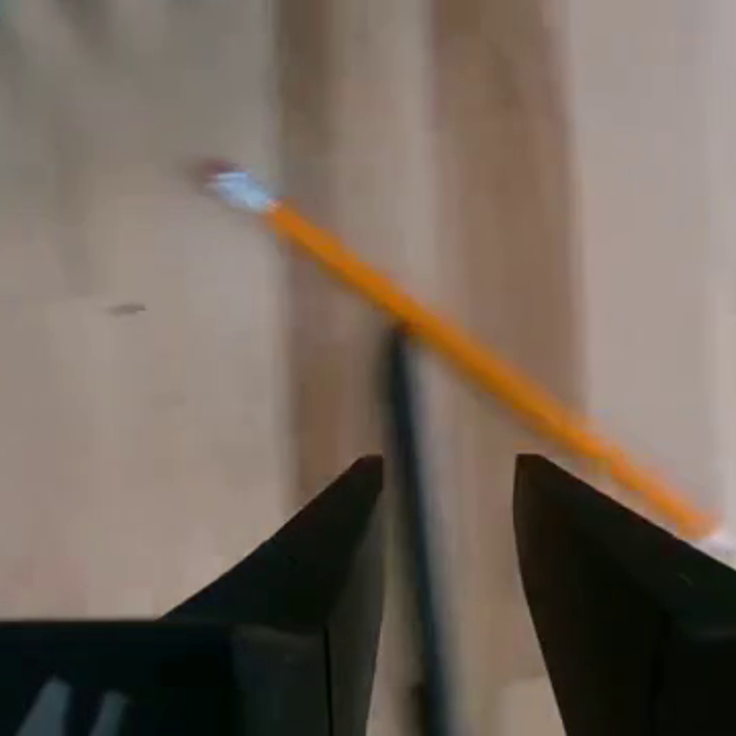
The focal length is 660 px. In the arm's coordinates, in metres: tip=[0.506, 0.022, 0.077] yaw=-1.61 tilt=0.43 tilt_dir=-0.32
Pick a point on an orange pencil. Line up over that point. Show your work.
Orange pencil: pixel (442, 350)
Where the gripper would land: (394, 450)
Offset right in the image ≈ 0.014 m
Offset up in the image ≈ 0.029 m
Image right, in the arm's axes = (cos(yaw), sin(yaw)) = (cos(-1.61), sin(-1.61)) = (-0.039, -0.999)
Image up, in the arm's axes = (-sin(yaw), cos(yaw)) = (0.999, -0.039)
Move = offset right × image right + offset up × image up = 0.014 × (-0.039, -0.999) + 0.029 × (0.999, -0.039) = (0.028, -0.015) m
New position = tip + move = (0.506, 0.022) + (0.028, -0.015) = (0.534, 0.007) m
Length of the move = √(0.028² + (-0.015)²) = 0.032 m
Lined up already (within 0.02 m)? 0.032 ≥ 0.02, so no
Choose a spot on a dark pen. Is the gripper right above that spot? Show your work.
Dark pen: pixel (409, 442)
Where the gripper would land: (394, 450)
Offset right in the image ≈ 0.004 m
Offset up in the image ≈ 0.002 m
Image right, in the arm's axes = (cos(yaw), sin(yaw)) = (cos(-1.61), sin(-1.61)) = (-0.039, -0.999)
Image up, in the arm's axes = (-sin(yaw), cos(yaw)) = (0.999, -0.039)
Move = offset right × image right + offset up × image up = 0.004 × (-0.039, -0.999) + 0.002 × (0.999, -0.039) = (0.002, -0.004) m
New position = tip + move = (0.506, 0.022) + (0.002, -0.004) = (0.508, 0.018) m
Length of the move = √(0.002² + (-0.004)²) = 0.004 m
Lined up (within 0.02 m)? 0.004 < 0.02, so yes
